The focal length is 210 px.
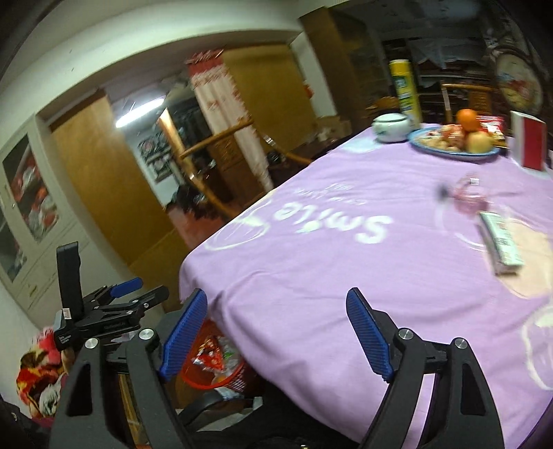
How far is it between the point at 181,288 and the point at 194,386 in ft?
0.699

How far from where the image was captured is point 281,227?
365mm

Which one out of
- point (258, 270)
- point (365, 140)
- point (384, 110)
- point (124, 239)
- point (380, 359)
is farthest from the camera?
point (384, 110)

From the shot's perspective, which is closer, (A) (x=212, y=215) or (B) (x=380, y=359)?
(B) (x=380, y=359)

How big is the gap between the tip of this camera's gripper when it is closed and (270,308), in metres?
0.121

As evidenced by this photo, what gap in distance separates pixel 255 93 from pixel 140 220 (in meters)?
1.534

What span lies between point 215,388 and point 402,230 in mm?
415

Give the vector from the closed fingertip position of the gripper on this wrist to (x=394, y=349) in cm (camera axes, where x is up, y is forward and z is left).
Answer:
(-0.8, -6.4, -4.4)

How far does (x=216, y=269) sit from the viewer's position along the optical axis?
0.338 meters

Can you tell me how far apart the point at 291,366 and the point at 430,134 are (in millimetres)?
681

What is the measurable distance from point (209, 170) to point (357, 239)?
3.034 m

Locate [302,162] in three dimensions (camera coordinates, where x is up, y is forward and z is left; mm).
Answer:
(357, 1001, -116)

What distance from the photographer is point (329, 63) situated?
5.616 feet

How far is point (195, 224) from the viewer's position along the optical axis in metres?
2.784

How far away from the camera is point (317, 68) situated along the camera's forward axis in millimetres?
1835

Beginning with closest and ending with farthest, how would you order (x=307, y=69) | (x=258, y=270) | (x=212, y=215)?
(x=258, y=270)
(x=307, y=69)
(x=212, y=215)

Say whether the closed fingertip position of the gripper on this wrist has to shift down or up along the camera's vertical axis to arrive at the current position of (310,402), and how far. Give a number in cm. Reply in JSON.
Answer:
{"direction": "down", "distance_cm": 11.7}

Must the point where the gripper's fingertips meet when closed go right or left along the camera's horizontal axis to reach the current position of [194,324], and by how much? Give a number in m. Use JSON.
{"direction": "left", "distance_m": 0.043}

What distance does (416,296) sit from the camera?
17.4 cm

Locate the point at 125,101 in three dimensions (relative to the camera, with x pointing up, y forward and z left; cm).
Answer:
(157.7, 163.3, 180.7)

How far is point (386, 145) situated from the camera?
0.516 meters

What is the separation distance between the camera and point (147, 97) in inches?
73.46

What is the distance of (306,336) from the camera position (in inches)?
7.61

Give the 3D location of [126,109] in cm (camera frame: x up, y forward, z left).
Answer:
(157.9, 179.4, 191.4)

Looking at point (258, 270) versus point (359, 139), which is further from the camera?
point (359, 139)
